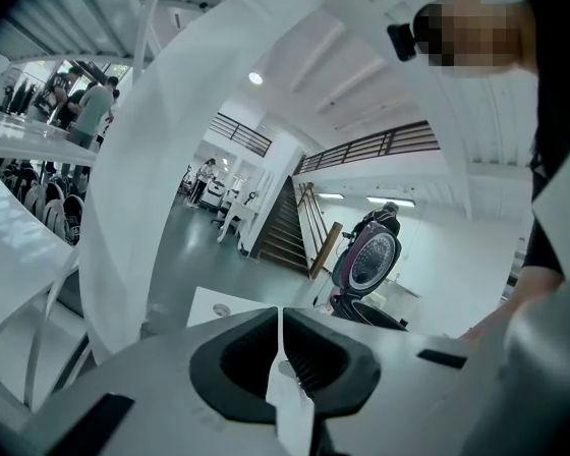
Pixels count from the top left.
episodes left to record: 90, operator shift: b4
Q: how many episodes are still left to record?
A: 90 episodes
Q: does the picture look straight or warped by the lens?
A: warped, like a fisheye lens
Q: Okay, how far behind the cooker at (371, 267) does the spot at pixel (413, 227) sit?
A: 7.3 ft.
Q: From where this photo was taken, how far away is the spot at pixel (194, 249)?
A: 6.3 ft.
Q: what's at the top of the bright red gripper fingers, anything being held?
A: the gripper fingers are black, not red
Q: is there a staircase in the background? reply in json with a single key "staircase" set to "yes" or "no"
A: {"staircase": "yes"}
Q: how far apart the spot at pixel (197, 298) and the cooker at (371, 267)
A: 2.0 ft.
